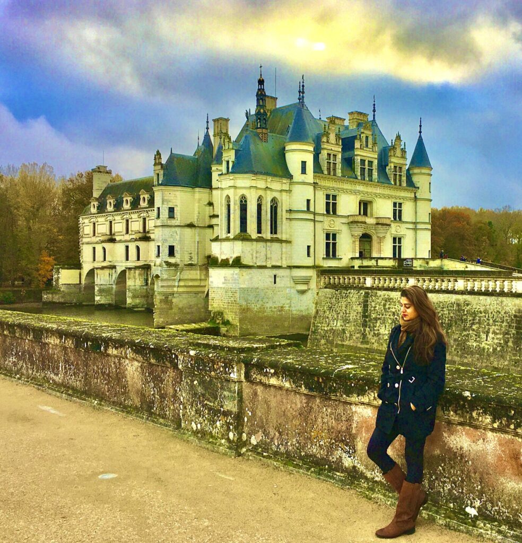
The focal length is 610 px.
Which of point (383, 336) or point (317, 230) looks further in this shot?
point (317, 230)

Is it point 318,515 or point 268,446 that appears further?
point 268,446

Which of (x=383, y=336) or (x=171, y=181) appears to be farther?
(x=171, y=181)

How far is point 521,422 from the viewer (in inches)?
142

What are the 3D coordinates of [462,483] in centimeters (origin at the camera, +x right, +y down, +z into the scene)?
(129, 136, 387)

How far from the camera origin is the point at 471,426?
12.6ft

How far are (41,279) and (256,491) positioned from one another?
63865 millimetres

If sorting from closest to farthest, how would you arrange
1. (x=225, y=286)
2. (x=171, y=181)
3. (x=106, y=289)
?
(x=225, y=286), (x=171, y=181), (x=106, y=289)

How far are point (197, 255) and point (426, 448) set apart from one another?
123ft

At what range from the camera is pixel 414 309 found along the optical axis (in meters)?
3.95

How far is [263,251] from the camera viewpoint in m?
34.1

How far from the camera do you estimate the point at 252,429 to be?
521 centimetres

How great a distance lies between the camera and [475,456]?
3812 millimetres

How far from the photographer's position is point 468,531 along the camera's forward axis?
3.75 m

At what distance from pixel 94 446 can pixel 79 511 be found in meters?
1.47

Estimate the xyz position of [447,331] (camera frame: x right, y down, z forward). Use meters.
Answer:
(7.28, 2.33, 23.61)

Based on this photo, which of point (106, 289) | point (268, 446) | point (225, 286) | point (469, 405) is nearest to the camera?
point (469, 405)

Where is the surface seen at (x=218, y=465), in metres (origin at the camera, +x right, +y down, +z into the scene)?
(-0.35, 1.60, 5.01)

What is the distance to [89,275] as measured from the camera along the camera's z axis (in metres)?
60.6

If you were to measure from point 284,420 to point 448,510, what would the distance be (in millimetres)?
1491

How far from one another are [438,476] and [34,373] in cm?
601

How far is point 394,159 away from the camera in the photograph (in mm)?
40906

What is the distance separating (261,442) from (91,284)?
189 feet
